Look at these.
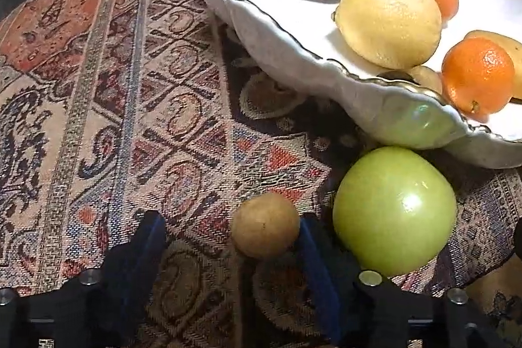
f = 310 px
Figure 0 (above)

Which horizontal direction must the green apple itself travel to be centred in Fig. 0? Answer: Left.
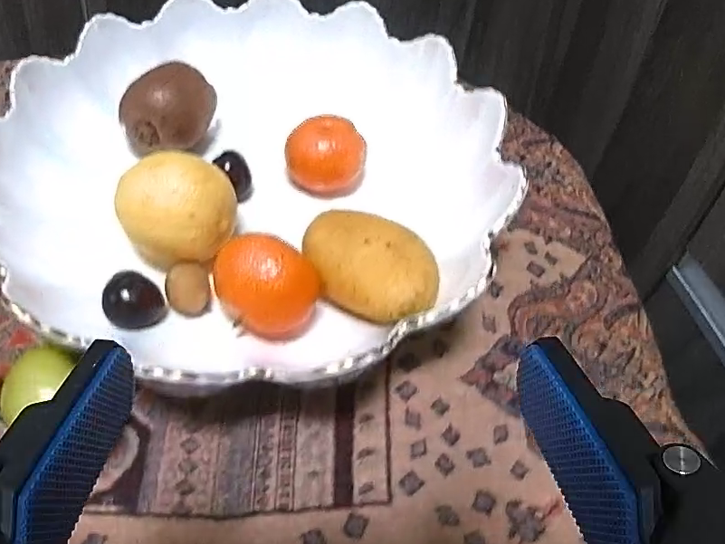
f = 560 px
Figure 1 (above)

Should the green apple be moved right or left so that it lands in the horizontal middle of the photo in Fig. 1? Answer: Right.
